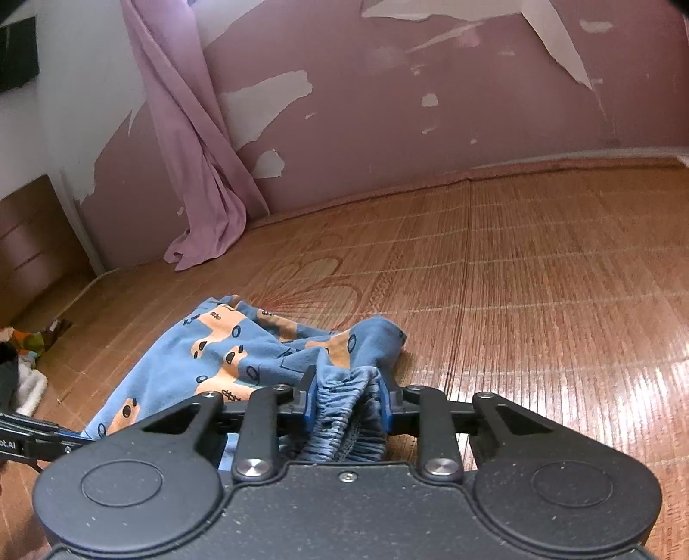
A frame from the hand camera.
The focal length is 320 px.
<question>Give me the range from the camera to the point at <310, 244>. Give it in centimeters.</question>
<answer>Looks like 41.5 centimeters.</answer>
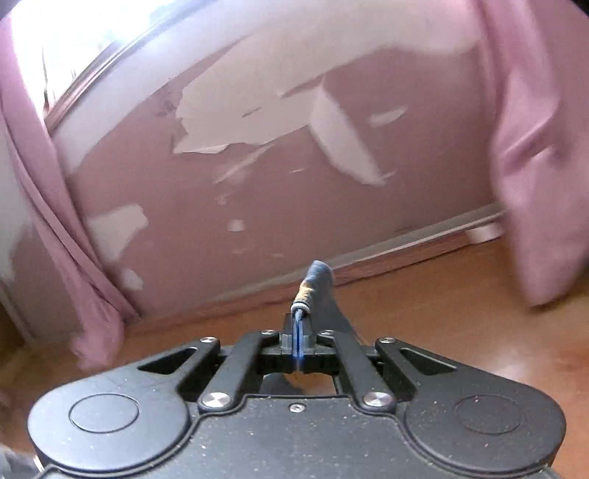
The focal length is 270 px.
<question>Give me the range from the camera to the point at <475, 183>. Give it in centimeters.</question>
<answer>Looks like 40.8 centimeters.</answer>
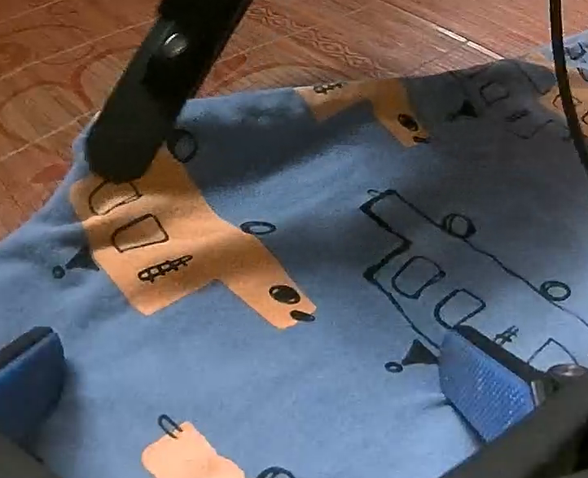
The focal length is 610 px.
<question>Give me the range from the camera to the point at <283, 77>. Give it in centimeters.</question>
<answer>Looks like 26.1 centimeters.</answer>
